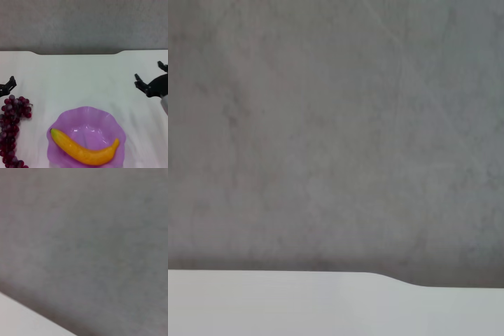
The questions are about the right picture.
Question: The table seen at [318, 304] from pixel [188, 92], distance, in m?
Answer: Somewhere around 0.237 meters.

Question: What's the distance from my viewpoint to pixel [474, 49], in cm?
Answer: 41.3 centimeters or so.

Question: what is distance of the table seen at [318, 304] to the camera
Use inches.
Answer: About 15.8 inches from the camera.

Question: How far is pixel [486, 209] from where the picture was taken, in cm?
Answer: Somewhere near 46.3 centimeters.

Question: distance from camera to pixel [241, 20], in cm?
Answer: 39.4 centimeters or so.

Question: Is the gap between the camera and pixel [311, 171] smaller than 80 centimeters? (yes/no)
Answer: yes

